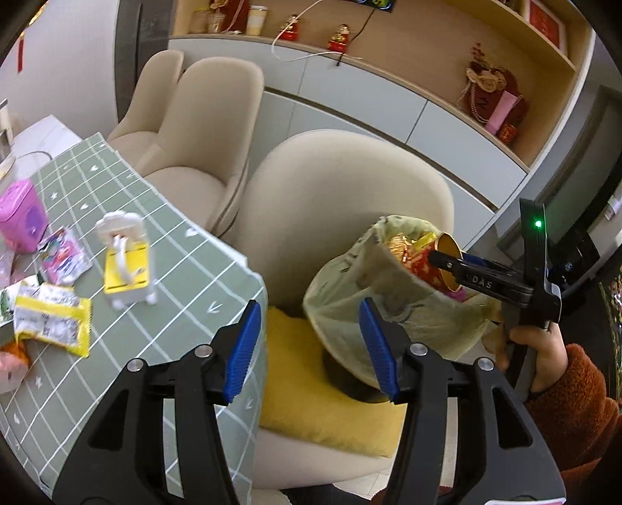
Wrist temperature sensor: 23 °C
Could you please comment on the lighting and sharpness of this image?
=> The scene is brightly lit and mostly in clear focus.
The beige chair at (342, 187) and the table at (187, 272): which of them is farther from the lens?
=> beige chair
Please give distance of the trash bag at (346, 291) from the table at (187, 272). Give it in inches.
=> 7.8
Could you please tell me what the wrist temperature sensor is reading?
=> 23 °C
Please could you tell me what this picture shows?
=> It shows a dining area seen from a gripper's camera, with a lined bin on a beige chair beside a cloth-covered table of snack packets, and a person's hand holding a black device.
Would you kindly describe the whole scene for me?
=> A table with a checked green-grey cloth stands on the left, holding colourful packets and a small yellow and white item. Beige chairs are placed around it, and one holds a yellow cushion and a bin lined with a pale green bag. Behind them are white cabinets and wooden shelves with red decorations, while a hand on the right holds a black device and black gripper fingers with blue tips reach in from below.
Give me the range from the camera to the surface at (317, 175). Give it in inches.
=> 12.7
